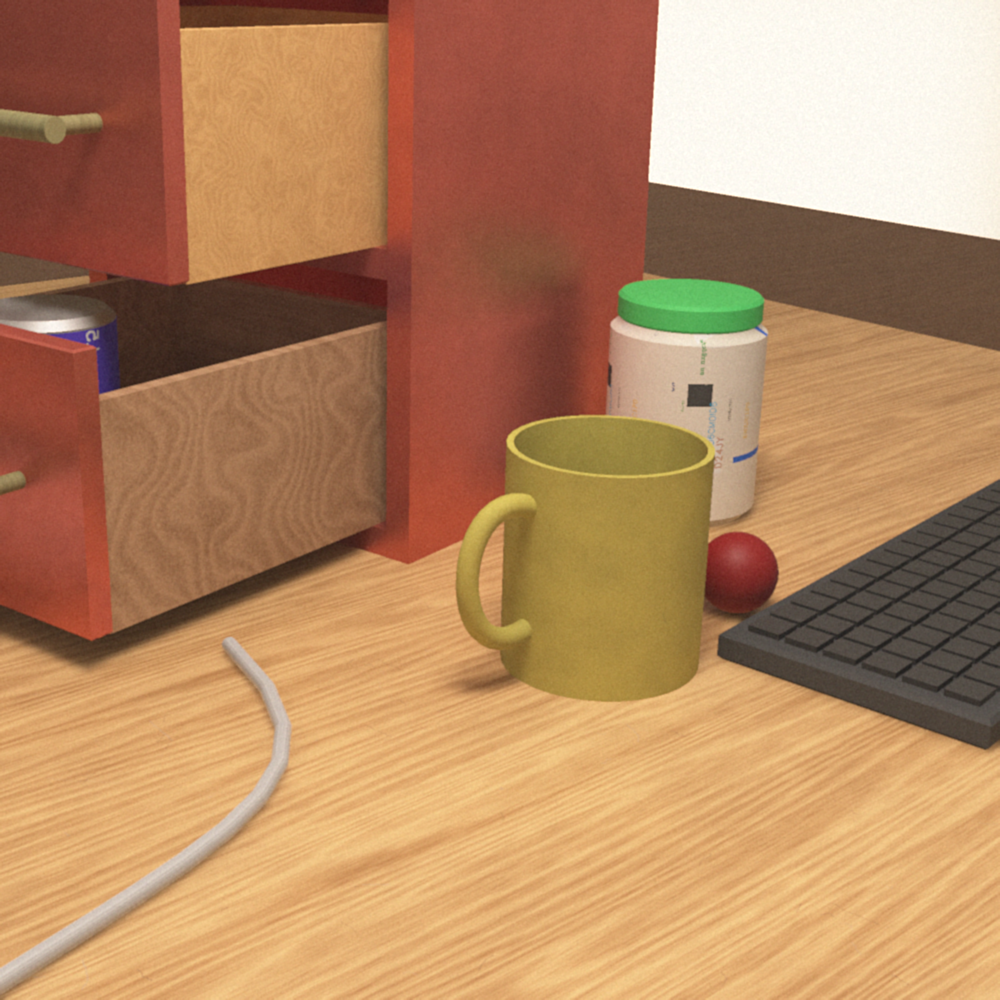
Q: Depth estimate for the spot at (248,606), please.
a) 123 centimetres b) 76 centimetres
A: b
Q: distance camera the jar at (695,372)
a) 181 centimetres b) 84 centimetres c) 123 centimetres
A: b
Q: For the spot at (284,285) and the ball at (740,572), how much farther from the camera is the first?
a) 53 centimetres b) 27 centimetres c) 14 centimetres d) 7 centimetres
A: b
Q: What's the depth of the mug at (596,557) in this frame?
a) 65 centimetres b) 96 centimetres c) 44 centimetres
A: a
